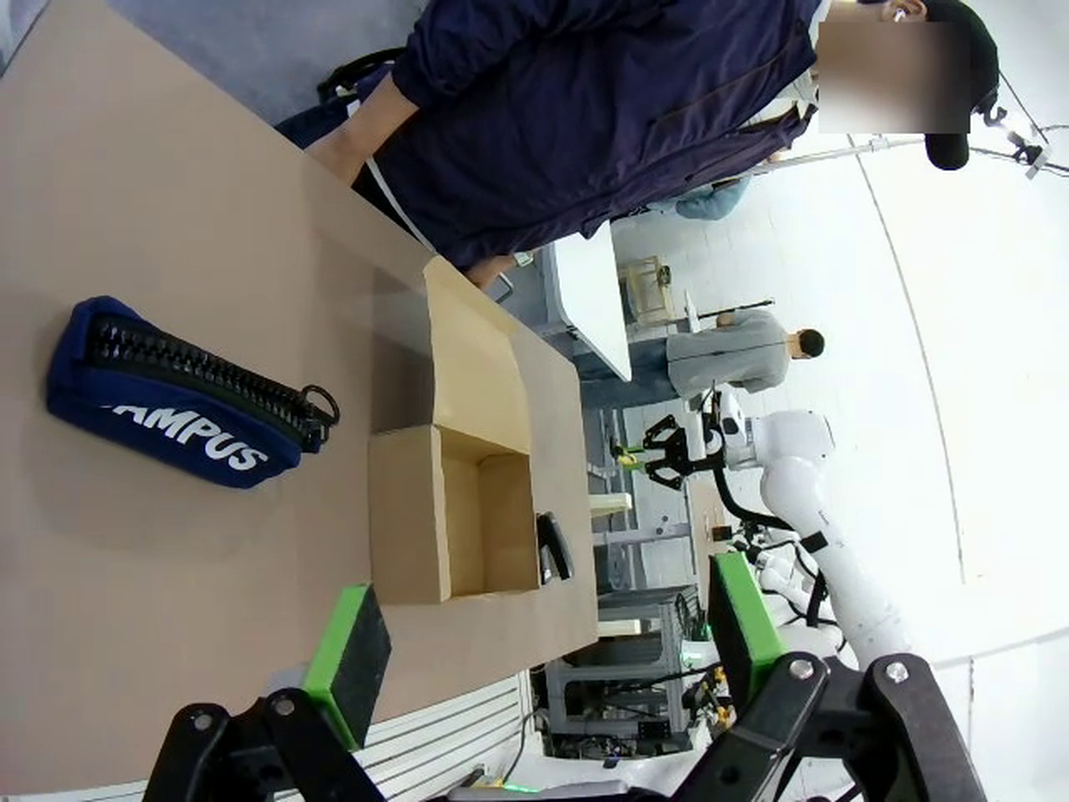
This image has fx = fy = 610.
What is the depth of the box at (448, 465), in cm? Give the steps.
Real span ≈ 41.7 cm
Edge pixels: (436, 259), (457, 596)
Apparent span = √((457 − 436)² + (596 − 259)²) = 338 px
Distance from the camera = focal length × real span / apparent span = 610 × 41.7 / 338 = 75.3 cm
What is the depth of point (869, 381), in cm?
372.9
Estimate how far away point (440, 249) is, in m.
0.86
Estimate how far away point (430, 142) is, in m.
0.71
